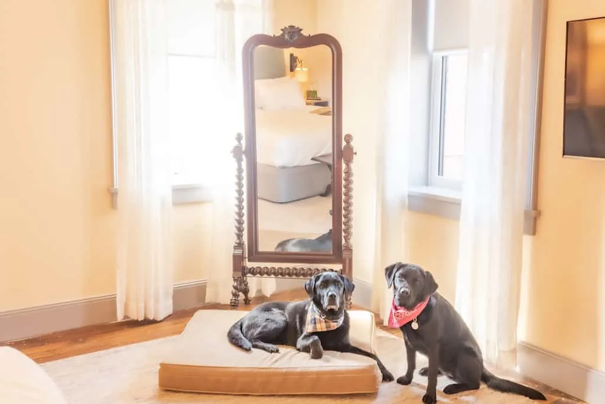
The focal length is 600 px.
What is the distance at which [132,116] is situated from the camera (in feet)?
11.6

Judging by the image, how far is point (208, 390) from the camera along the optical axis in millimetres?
2699

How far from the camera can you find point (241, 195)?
145 inches

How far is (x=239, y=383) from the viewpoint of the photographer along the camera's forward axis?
267cm

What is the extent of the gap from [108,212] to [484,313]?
2.27 m

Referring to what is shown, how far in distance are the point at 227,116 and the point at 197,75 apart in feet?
1.29

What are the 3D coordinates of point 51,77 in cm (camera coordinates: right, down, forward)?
(-144, -71, 342)

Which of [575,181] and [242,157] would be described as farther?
[242,157]

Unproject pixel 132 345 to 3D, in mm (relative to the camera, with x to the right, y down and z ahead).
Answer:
(-949, 804, 3334)

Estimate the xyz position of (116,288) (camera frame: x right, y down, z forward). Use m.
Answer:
(-1.15, 0.53, 3.68)

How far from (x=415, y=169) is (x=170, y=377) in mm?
1936

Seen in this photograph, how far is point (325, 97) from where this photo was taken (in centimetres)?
350

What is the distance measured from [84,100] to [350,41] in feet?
5.81

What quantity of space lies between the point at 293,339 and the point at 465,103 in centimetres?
147

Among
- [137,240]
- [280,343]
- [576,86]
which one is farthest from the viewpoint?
[137,240]

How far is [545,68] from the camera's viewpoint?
9.13 feet

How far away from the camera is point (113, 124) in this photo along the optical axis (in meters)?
3.59

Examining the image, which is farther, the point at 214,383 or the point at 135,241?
the point at 135,241

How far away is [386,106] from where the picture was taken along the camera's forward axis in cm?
348

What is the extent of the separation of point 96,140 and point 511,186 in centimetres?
238

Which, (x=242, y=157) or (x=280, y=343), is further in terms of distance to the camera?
(x=242, y=157)

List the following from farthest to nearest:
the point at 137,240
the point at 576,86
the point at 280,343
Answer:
1. the point at 137,240
2. the point at 280,343
3. the point at 576,86

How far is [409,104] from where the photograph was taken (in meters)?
3.50
